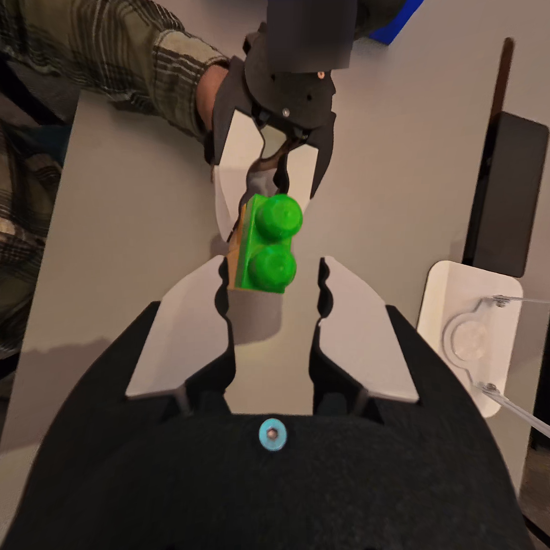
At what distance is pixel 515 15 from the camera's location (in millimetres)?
371

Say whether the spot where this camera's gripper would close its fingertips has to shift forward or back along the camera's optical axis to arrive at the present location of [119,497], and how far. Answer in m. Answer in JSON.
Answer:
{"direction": "back", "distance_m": 0.103}

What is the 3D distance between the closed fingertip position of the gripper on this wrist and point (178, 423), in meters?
0.10

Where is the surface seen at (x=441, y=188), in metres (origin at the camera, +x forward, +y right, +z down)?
(0.358, 0.258, -0.133)

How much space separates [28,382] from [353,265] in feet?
1.48

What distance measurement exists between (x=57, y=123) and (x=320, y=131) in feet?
2.37

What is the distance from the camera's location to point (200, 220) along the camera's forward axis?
0.32m

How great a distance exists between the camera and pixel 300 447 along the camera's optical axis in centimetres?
4.7

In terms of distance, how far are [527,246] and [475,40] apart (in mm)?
337

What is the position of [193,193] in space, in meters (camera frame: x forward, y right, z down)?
(0.313, -0.111, -0.110)

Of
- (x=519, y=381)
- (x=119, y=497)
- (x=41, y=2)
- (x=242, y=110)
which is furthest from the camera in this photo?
(x=519, y=381)

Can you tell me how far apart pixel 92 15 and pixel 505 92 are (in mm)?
564

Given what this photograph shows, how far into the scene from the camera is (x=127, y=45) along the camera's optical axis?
22.1 centimetres

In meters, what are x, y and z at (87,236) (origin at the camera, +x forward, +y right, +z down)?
(0.297, -0.241, -0.049)

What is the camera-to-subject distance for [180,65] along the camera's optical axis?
21.4cm

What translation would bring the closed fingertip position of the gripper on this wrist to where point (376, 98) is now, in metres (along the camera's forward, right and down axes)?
(0.201, 0.152, -0.254)

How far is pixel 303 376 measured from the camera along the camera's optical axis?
0.33 meters

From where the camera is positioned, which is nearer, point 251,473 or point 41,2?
point 251,473

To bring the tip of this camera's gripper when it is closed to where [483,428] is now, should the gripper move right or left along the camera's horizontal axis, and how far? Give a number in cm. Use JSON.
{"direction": "right", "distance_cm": 4.9}

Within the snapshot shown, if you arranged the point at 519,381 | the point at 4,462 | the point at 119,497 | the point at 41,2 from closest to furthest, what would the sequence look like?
the point at 119,497 < the point at 41,2 < the point at 4,462 < the point at 519,381

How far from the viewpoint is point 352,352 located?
0.07m

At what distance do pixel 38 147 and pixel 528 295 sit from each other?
0.85m

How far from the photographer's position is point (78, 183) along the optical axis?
0.30 metres

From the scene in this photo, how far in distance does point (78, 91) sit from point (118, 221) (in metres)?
1.15

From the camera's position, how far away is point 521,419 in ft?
1.24

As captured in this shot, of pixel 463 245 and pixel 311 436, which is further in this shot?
pixel 463 245
